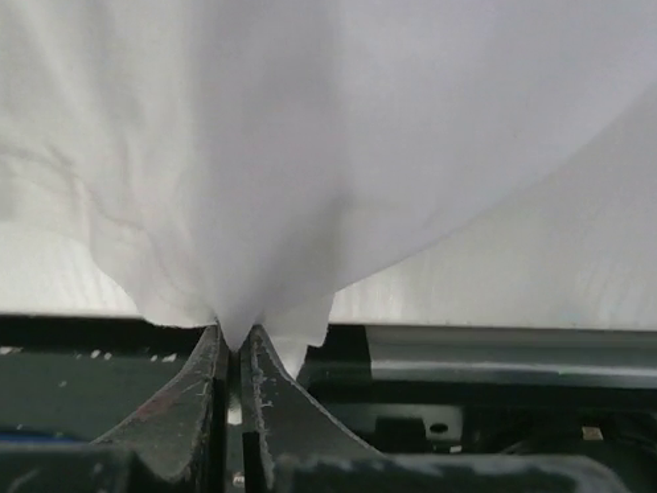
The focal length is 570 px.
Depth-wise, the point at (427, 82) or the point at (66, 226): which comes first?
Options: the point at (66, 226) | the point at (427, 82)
the point at (427, 82)

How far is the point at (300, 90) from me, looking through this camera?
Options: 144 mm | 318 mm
144 mm

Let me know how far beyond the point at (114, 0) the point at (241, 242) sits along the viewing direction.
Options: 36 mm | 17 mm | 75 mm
36 mm

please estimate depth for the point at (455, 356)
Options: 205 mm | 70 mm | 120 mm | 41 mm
205 mm

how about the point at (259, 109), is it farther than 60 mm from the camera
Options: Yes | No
Yes

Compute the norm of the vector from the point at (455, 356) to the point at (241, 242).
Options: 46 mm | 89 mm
89 mm

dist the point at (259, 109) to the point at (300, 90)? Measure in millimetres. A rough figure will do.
11 mm.

